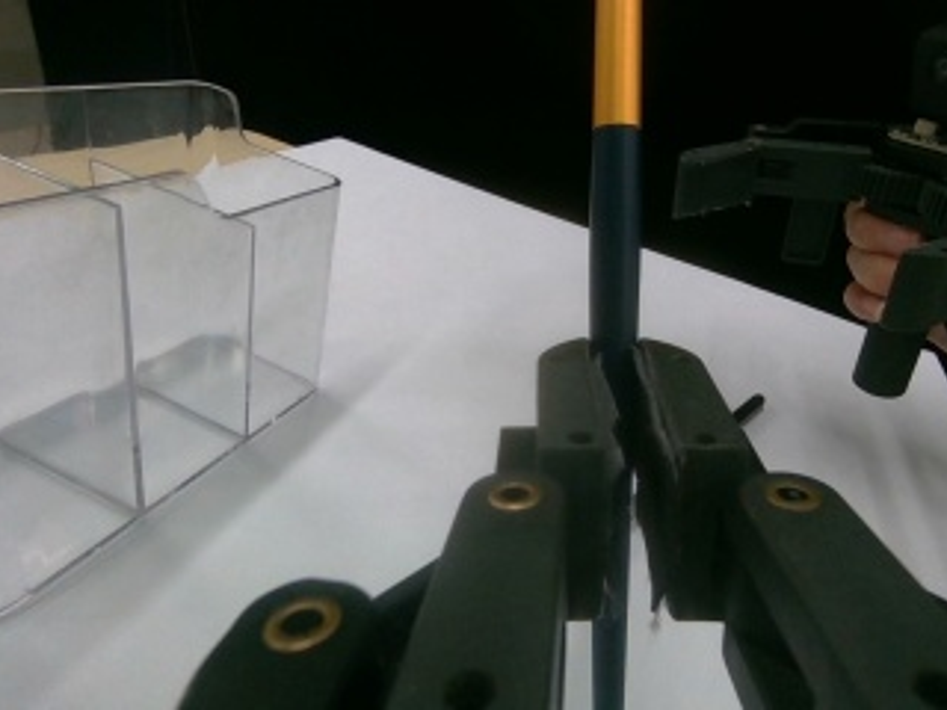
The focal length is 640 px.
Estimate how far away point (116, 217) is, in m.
0.14
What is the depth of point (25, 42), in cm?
130.5
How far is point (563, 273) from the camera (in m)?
0.41
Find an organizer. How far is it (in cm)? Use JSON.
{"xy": [128, 232], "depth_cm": 13.9}
